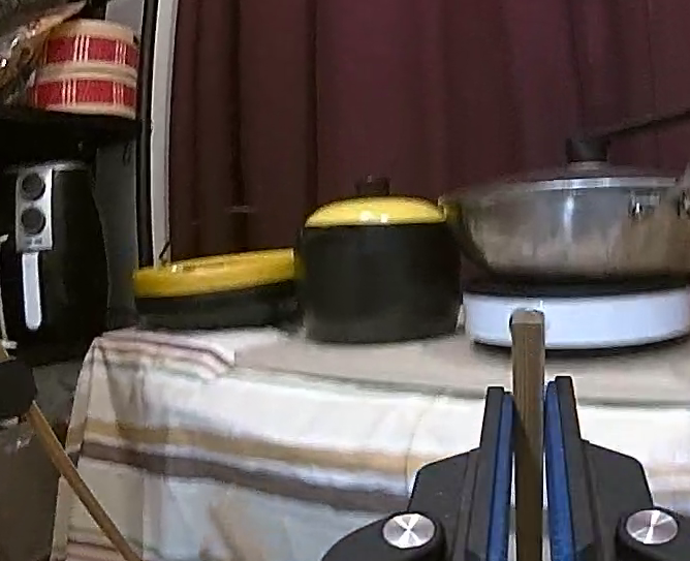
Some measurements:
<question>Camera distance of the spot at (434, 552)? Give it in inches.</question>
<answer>3.1 inches.</answer>
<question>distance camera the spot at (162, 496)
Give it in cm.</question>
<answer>72.0 centimeters.</answer>
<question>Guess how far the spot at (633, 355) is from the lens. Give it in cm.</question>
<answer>55.7 centimeters.</answer>
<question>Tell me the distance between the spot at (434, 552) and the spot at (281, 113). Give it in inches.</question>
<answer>47.6 inches.</answer>
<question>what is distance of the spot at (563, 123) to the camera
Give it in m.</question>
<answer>0.927 meters.</answer>
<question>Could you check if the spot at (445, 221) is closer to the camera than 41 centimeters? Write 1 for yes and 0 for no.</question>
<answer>0</answer>
